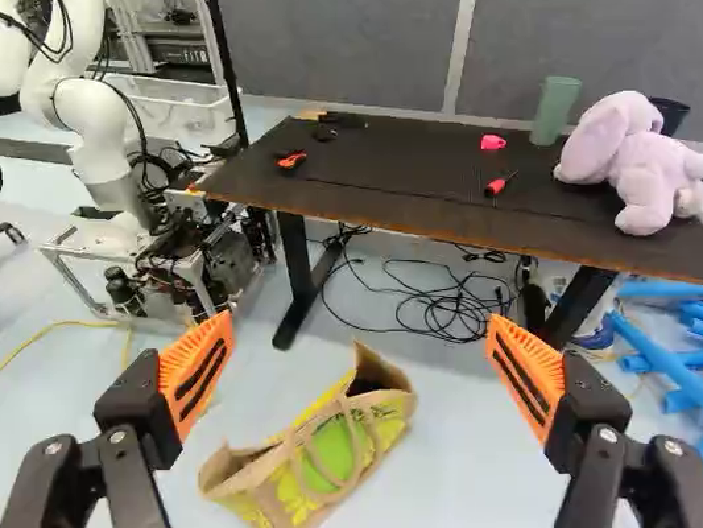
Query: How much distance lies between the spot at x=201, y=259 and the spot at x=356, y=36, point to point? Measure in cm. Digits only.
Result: 84.1
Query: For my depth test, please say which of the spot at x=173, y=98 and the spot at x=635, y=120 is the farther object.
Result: spot at x=173, y=98
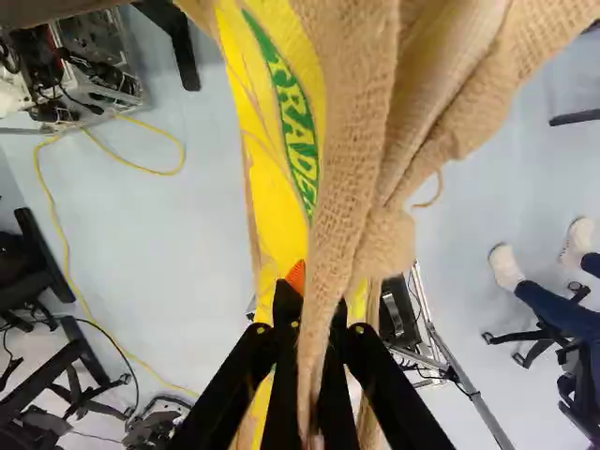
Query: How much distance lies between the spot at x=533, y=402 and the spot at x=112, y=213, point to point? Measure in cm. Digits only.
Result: 307.7
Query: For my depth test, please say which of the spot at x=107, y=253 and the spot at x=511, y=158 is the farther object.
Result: spot at x=107, y=253
